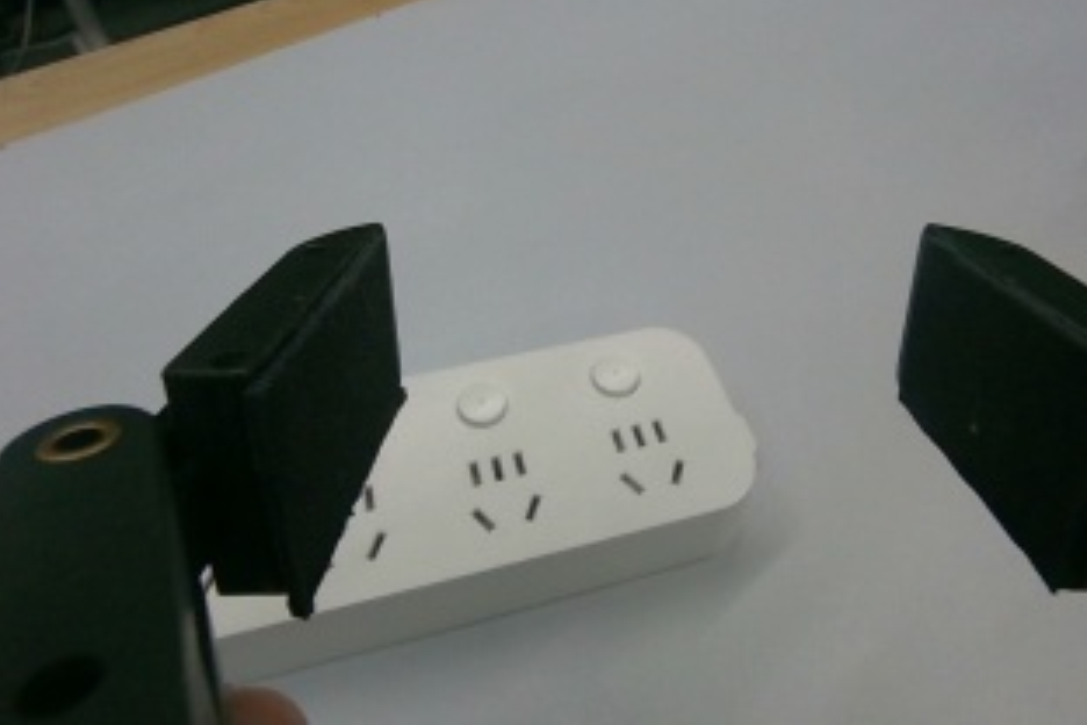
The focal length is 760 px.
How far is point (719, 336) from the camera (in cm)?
29.5
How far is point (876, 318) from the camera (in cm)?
30.3
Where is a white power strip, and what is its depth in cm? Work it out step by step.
Pixel: (559, 482)
Edges: (439, 374), (502, 610)
Apparent span = sqrt((502 - 439)**2 + (610 - 374)**2) = 244 px
Real span ~ 7.1 cm
Depth = focal length * real span / apparent span = 760 * 7.1 / 244 = 22.1 cm
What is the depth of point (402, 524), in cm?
20.1
